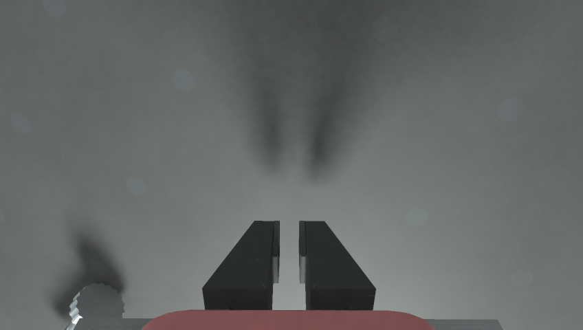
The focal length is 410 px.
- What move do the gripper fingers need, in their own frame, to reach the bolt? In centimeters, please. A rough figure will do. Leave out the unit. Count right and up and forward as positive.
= -9, -5, 1
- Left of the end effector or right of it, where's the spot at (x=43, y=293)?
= left
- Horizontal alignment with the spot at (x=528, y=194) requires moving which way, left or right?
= right
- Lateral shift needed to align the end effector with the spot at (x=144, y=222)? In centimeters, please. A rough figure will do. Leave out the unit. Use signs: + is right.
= -7
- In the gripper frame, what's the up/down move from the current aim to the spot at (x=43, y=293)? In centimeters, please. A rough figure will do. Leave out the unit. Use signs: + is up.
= -6
